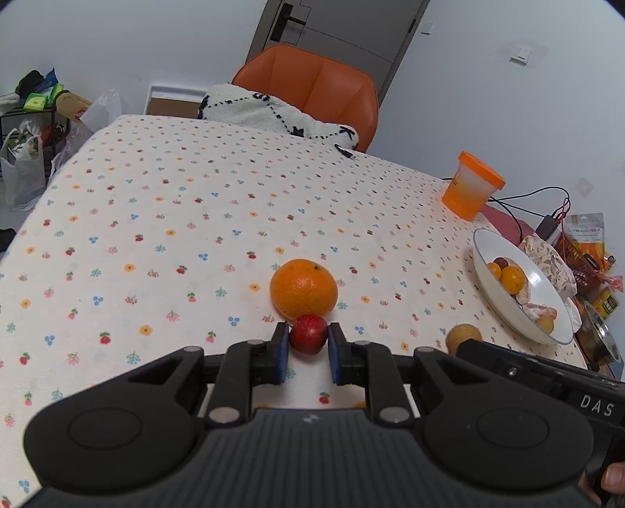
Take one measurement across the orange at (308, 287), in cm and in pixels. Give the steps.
Actual size ≈ 4.1 cm
Opposite edges: (270, 293), (335, 283)
Size in the image = √((335 - 270)² + (293 - 283)²) = 66 px
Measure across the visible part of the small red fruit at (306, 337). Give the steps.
Actual size ≈ 2.1 cm
Opposite edges: (301, 352), (316, 315)
Size in the image = √((316 - 301)² + (352 - 315)²) = 40 px
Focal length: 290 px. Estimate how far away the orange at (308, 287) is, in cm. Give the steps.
Distance = focal length · actual size / size in the image = 290 · 4.1 / 66 = 18.0 cm
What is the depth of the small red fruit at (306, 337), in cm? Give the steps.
Distance = focal length · actual size / size in the image = 290 · 2.1 / 40 = 15.2 cm
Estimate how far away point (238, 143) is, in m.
0.37
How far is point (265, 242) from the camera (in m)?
0.24
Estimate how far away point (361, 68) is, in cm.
144.2
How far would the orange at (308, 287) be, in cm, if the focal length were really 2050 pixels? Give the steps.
Distance = focal length · actual size / size in the image = 2050 · 4.1 / 66 = 127.3 cm
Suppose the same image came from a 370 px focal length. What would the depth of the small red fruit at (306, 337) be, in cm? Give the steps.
Distance = focal length · actual size / size in the image = 370 · 2.1 / 40 = 19.4 cm
